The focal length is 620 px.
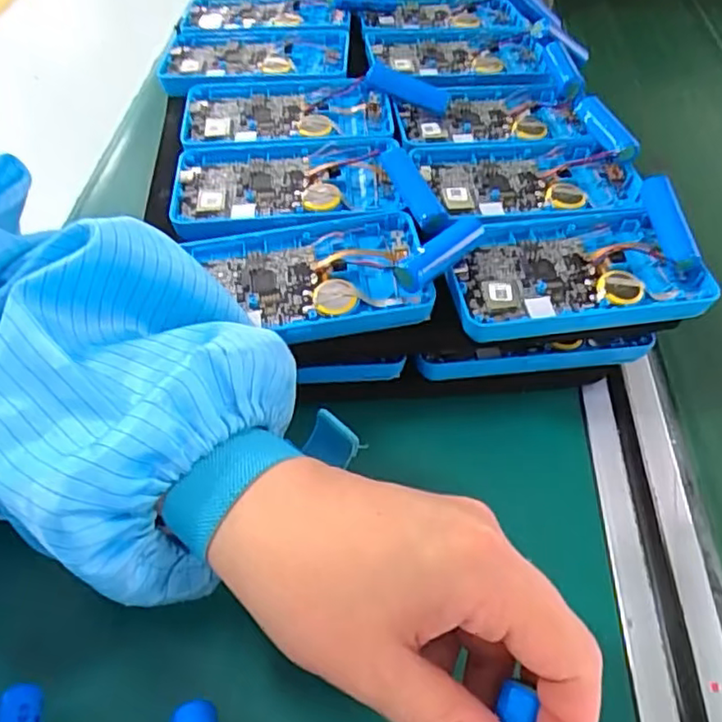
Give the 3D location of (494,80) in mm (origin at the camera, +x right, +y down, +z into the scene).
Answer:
(85, -178, 394)

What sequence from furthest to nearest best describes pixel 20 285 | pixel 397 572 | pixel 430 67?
pixel 430 67
pixel 20 285
pixel 397 572

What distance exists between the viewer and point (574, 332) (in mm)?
288

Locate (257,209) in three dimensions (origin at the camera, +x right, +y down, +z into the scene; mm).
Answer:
(-53, -77, 316)

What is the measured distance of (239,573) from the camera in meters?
0.175

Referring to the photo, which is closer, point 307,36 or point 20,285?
point 20,285

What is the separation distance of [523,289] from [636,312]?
0.052 meters

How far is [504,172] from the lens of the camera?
1.111 ft

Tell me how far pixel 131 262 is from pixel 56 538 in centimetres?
10.4

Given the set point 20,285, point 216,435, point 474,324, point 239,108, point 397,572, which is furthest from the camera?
point 239,108

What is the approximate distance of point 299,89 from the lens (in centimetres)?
37.9

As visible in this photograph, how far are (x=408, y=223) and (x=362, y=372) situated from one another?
76 mm

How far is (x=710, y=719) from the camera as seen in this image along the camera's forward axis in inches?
9.19

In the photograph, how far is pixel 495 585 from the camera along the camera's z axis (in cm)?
16.3

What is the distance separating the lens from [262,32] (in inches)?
16.58

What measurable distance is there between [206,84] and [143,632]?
1.001ft

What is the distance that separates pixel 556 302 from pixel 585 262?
0.029 m

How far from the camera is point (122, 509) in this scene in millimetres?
174

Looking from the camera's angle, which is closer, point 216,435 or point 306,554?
point 306,554

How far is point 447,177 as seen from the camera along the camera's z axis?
0.335 m

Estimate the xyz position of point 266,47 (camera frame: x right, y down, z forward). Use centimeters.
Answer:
(-6.3, -20.8, 40.9)

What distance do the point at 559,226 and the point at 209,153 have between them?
0.191m

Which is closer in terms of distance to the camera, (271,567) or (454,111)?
(271,567)
